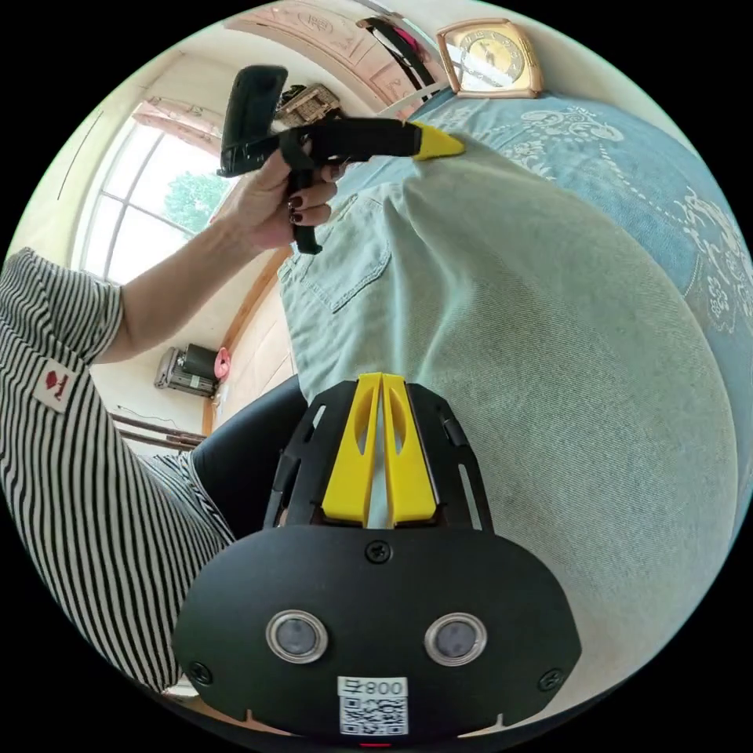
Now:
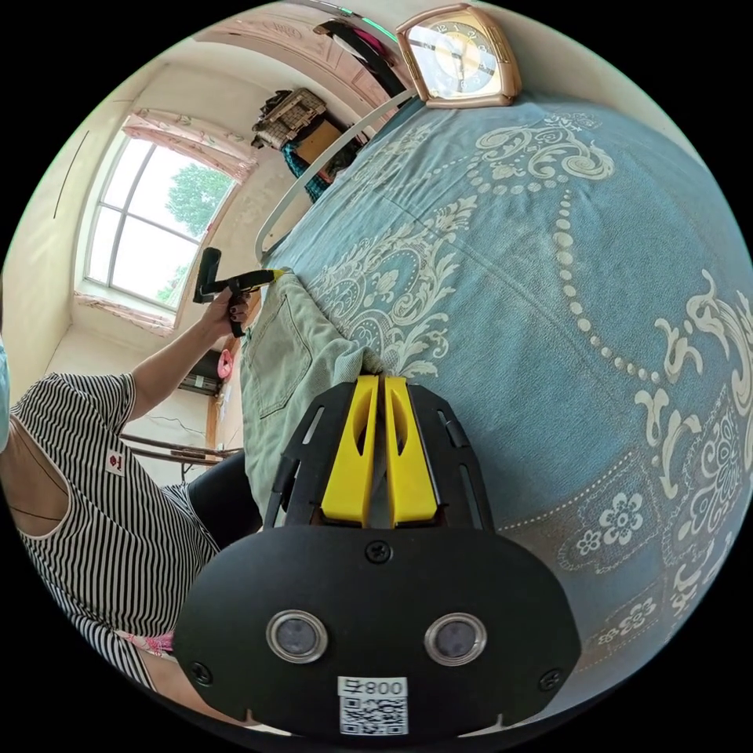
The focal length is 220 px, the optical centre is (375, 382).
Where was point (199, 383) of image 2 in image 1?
[195, 383]
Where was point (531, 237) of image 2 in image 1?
[590, 160]
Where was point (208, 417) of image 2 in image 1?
[203, 419]
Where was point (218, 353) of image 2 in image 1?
[214, 352]
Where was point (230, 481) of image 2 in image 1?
[262, 425]
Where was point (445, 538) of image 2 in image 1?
on the gripper
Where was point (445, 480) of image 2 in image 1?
on the gripper
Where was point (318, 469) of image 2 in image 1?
on the gripper
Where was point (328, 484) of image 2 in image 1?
on the gripper
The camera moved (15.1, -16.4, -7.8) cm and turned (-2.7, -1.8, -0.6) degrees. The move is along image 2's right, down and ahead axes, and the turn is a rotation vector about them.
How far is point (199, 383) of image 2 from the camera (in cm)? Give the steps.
In image 1: (195, 383)
Lens distortion: too large to triangulate
Depth by eye ≈ 295.3 cm
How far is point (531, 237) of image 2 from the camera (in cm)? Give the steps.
In image 1: (590, 160)
Lens distortion: too large to triangulate
Depth by eye ≈ 15.1 cm
